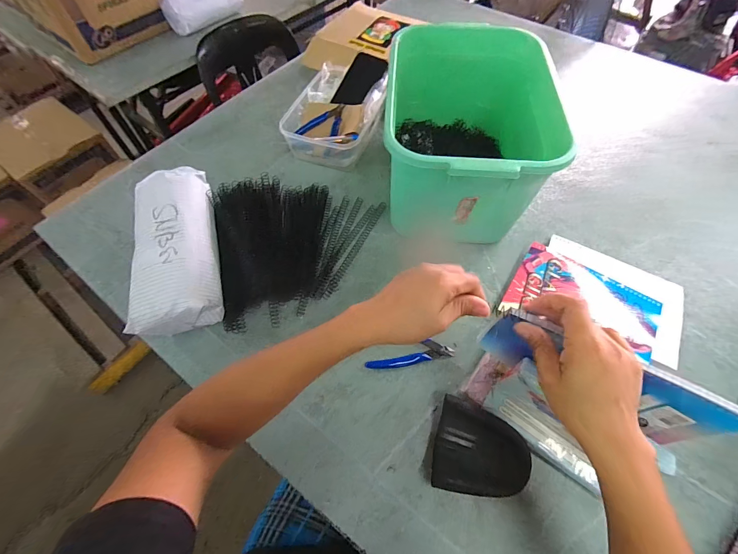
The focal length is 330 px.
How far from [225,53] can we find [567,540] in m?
1.45

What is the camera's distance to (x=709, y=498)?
376mm

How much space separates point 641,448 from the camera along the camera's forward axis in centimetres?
23.5

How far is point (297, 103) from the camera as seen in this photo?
661 millimetres

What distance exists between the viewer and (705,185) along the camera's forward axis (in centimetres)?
63.4

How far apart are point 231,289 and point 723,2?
9.178 ft

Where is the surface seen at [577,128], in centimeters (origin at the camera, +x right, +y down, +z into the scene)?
(46.2, -33.0, 72.4)

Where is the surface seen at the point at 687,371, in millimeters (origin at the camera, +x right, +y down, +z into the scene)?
(430, 127, 441)

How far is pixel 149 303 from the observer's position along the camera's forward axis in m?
0.42

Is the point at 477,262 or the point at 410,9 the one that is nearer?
the point at 477,262

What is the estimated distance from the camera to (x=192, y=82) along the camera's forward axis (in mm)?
1372

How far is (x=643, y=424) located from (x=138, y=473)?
1.531 ft

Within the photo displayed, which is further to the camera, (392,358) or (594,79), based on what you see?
(594,79)

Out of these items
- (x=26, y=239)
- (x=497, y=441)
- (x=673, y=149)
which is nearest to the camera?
(x=497, y=441)

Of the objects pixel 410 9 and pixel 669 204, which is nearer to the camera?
pixel 669 204

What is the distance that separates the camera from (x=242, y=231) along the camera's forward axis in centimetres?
51.1

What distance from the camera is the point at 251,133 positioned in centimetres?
69.8

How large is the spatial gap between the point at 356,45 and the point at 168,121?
98.4 cm

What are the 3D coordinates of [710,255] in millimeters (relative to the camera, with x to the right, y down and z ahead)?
(576, -36, 550)

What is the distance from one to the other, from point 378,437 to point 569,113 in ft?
2.64

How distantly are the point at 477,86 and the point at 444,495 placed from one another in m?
0.68

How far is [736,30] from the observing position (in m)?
1.73

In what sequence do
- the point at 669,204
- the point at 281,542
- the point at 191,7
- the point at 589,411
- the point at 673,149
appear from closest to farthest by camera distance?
the point at 589,411 < the point at 281,542 < the point at 669,204 < the point at 673,149 < the point at 191,7
